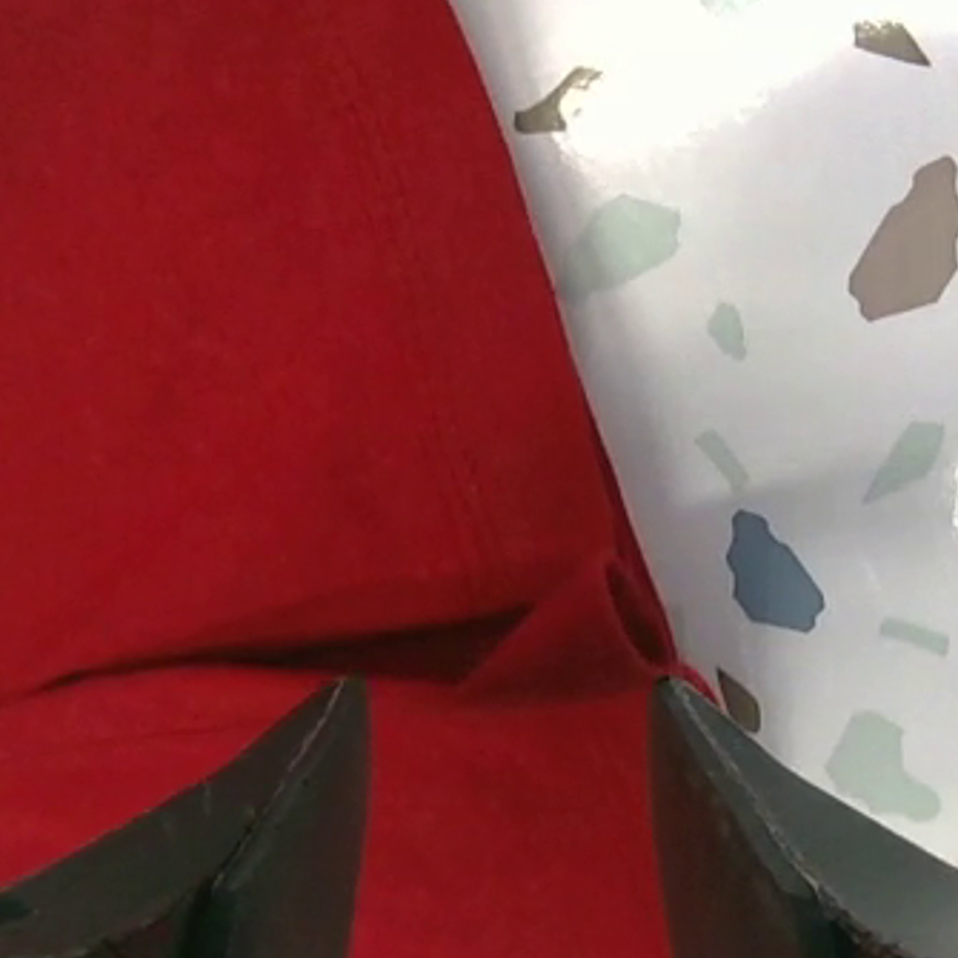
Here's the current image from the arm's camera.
Query: The distance from the gripper fingertips to the red cloth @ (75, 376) is what? Roughly is fine. Answer in a sentence.
Result: It measures 10 centimeters.
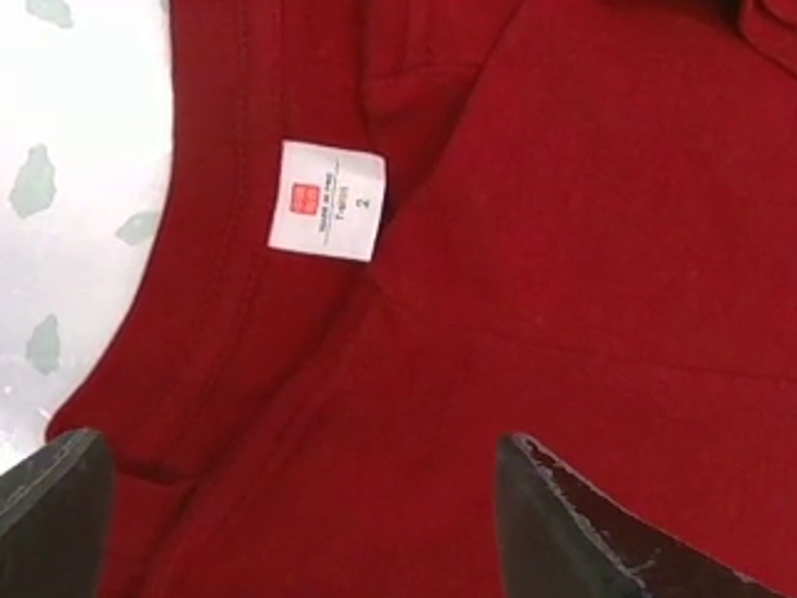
Query: The distance from the gripper fingertips to the little white label is what? Roughly is fine. Answer in a sentence.
Result: It measures 9 centimeters.
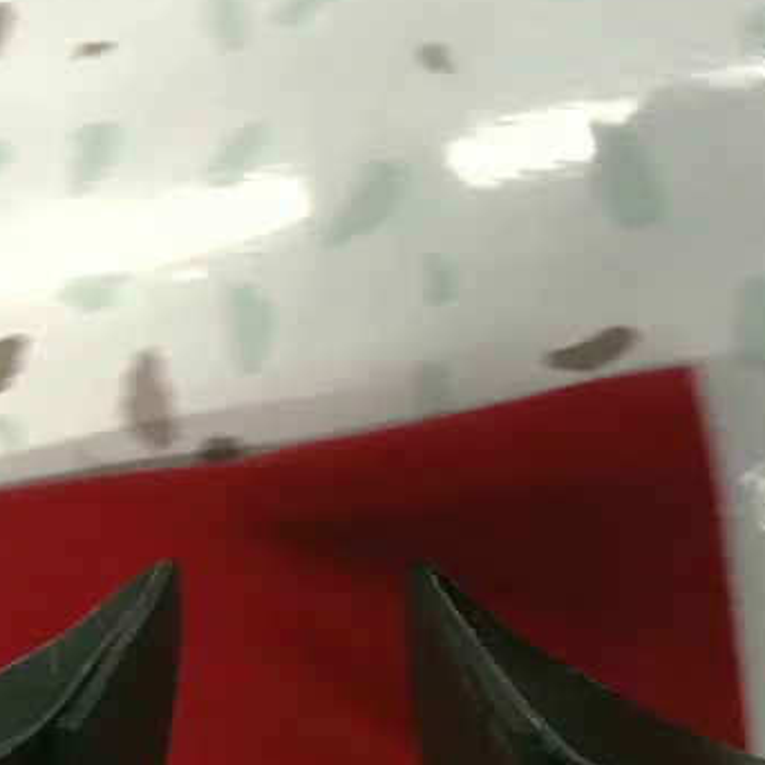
Query: The distance from the gripper fingertips to the red cloth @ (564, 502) is what? Roughly is fine. Answer in a sentence.
Result: It measures 5 centimeters.
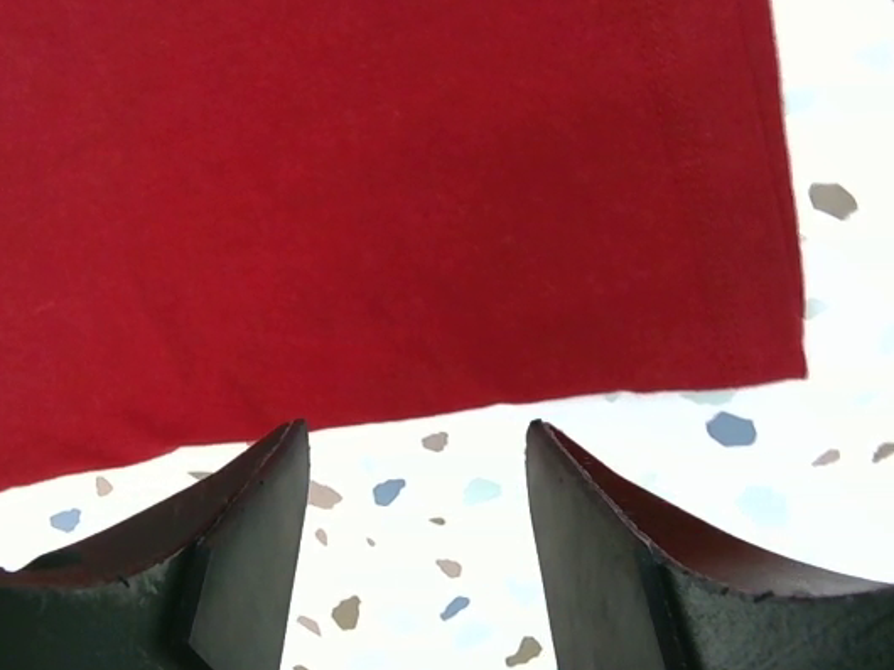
Query: The distance from the gripper fingertips to the red cloth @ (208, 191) is what? Roughly is fine. Answer in a sentence.
Result: It measures 12 centimeters.
